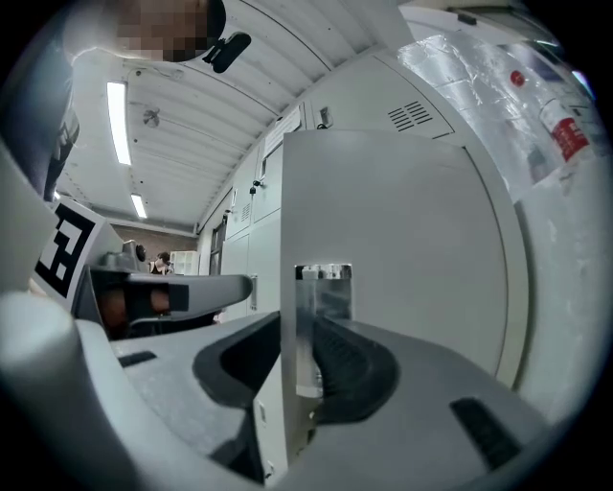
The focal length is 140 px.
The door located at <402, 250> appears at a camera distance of 10.4cm.
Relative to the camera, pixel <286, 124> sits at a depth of 44.8cm.
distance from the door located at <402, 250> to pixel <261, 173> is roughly 54.6cm
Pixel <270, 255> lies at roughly 38.7cm from the camera.
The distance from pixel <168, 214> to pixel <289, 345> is 453.7cm.
